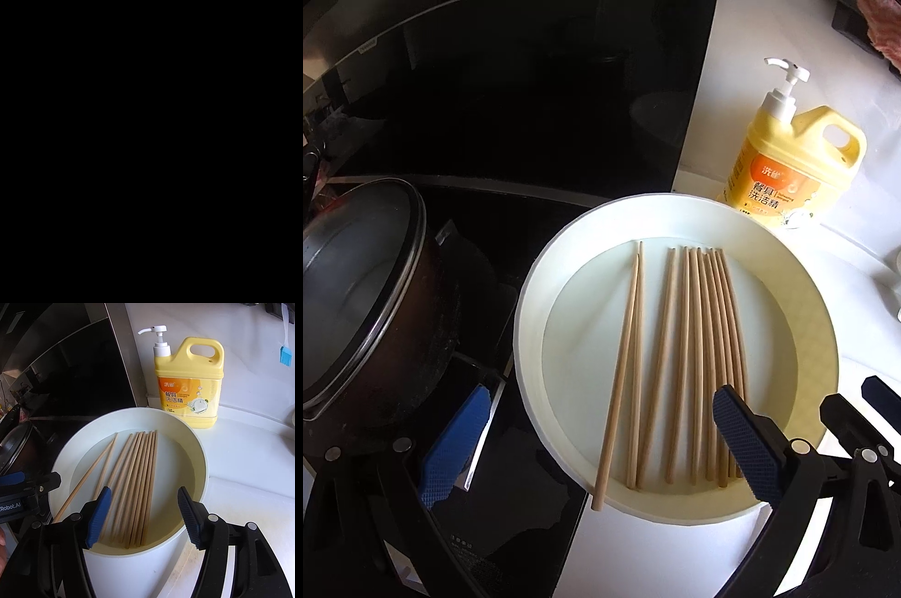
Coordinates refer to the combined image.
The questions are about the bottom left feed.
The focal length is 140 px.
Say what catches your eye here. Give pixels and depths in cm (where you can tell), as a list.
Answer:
- shallow white round dish [201, 466]: 21.0 cm
- blue brush [286, 354]
- white cutting board [257, 518]: 17.0 cm

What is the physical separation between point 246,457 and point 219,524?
0.894ft

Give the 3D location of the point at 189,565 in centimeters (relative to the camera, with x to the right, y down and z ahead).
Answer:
(6.8, 17.7, 15.5)

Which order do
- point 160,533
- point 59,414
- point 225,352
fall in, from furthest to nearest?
1. point 59,414
2. point 225,352
3. point 160,533

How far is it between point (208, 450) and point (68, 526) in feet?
0.968

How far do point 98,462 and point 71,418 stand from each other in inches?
12.36

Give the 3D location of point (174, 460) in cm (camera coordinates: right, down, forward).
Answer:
(5.2, 1.8, 26.7)

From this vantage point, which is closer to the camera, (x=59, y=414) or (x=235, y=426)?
(x=235, y=426)

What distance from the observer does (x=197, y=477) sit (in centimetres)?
22.5

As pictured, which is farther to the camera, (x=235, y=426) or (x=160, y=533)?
(x=235, y=426)

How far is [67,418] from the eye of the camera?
49.7 cm

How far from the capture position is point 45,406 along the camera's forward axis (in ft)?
1.642

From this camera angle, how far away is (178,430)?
267mm

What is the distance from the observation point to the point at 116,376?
0.957 ft

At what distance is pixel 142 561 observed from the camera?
0.180 meters

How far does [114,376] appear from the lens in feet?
0.953

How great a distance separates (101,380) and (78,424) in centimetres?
21.2

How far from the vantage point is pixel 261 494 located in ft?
0.636
